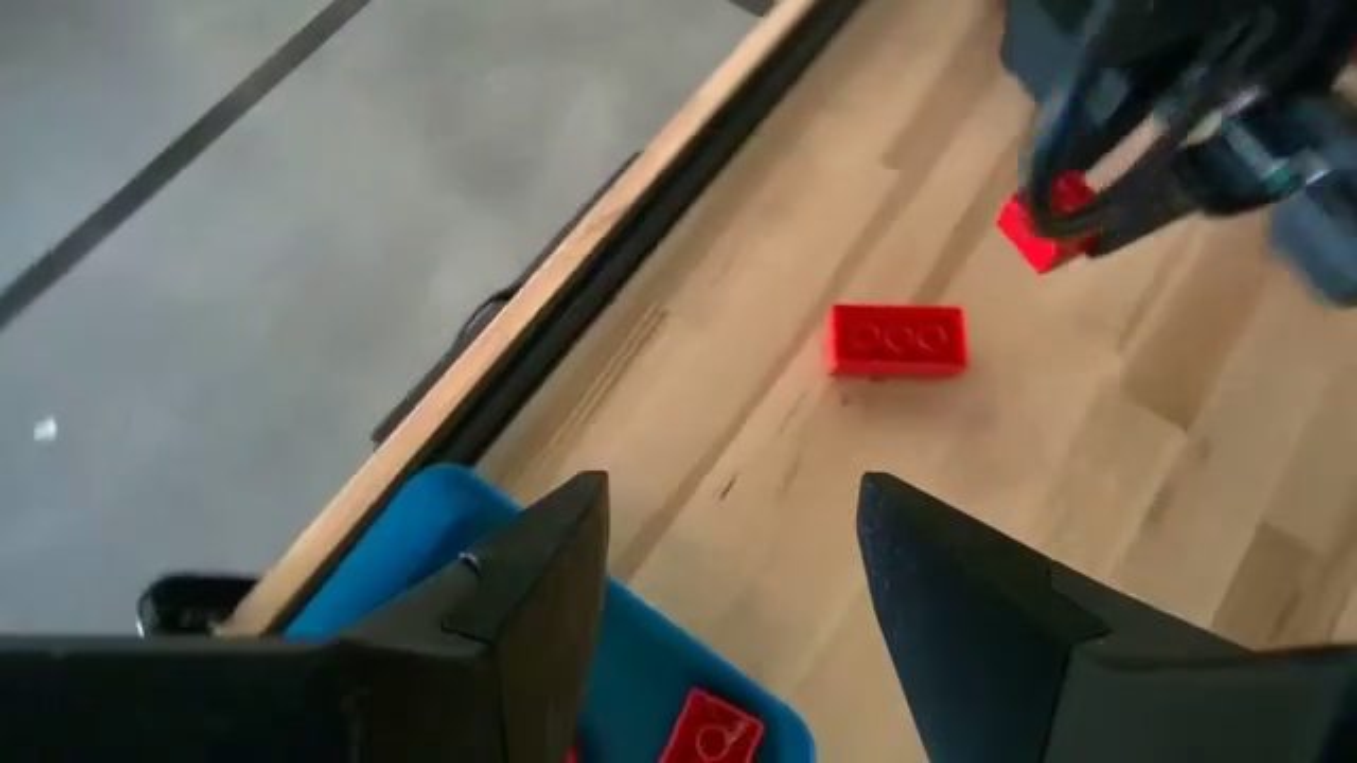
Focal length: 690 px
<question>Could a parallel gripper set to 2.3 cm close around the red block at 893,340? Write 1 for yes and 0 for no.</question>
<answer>0</answer>
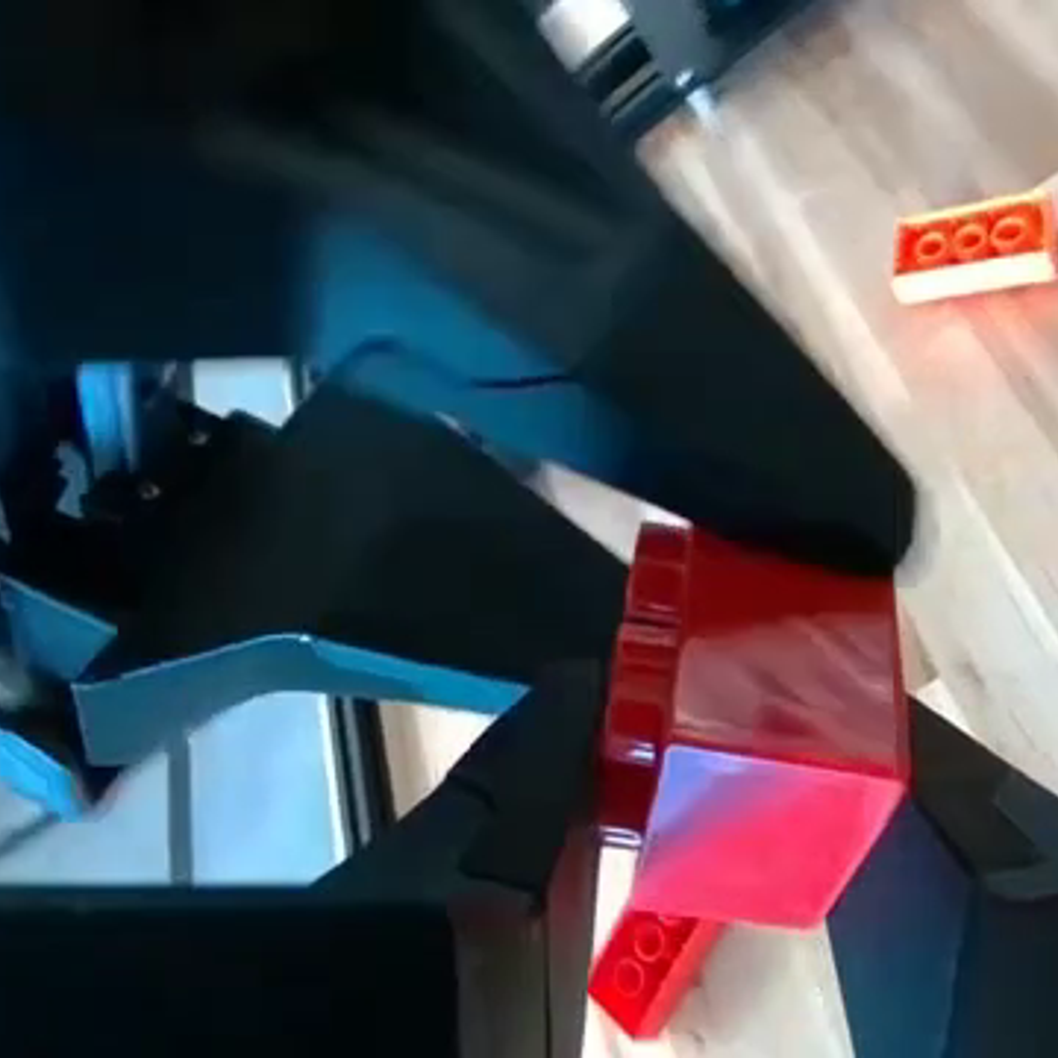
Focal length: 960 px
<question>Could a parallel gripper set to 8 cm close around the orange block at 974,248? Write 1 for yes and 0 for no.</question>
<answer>1</answer>
